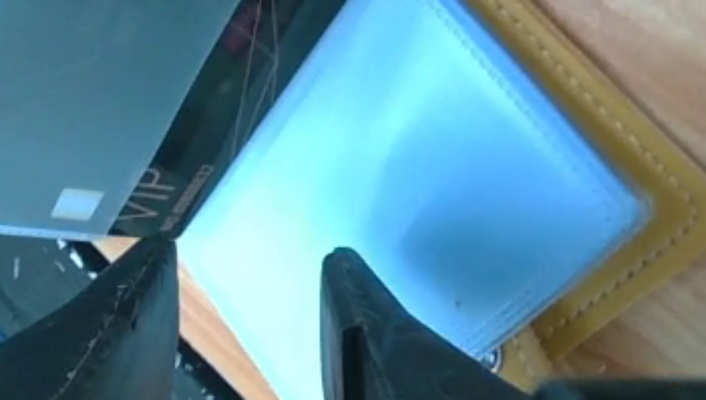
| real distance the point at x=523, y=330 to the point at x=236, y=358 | 8.6cm |
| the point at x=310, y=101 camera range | 15.9cm |
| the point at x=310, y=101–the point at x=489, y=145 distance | 3.7cm |
